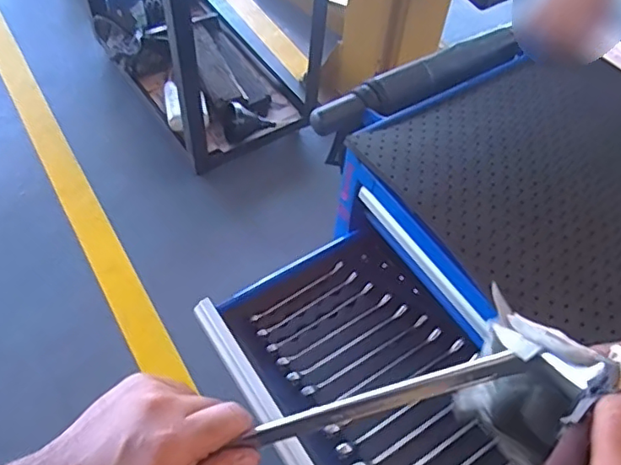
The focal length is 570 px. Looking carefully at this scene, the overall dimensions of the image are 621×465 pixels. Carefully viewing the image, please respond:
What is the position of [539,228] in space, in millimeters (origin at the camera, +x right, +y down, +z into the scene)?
(250, -4, 627)

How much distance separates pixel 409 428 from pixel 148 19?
2189 millimetres

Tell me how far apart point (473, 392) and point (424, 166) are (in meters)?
0.357

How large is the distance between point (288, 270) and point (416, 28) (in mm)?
1295

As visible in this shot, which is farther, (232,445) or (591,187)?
(591,187)

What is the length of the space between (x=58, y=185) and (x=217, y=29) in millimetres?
916

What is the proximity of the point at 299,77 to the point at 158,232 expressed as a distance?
3.097ft

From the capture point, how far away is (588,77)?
0.797 metres

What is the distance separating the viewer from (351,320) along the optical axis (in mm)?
748

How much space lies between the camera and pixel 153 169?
1966mm

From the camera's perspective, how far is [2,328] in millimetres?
1755

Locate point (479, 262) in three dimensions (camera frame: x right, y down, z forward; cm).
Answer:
(17.3, 3.1, 58.6)

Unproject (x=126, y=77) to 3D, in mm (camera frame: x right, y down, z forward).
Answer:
(-677, -571, 2117)

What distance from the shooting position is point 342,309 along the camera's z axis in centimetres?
75.6

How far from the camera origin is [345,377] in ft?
2.304

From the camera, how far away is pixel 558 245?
621 mm

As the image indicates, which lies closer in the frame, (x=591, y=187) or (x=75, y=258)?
(x=591, y=187)

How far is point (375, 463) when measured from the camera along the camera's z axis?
2.111 ft

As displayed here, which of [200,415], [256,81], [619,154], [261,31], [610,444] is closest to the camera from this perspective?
[610,444]

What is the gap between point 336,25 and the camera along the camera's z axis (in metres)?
2.388

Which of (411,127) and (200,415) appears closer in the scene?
(200,415)

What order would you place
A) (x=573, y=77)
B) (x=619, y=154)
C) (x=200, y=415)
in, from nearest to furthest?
(x=200, y=415) < (x=619, y=154) < (x=573, y=77)

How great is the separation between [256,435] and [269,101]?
1.905m
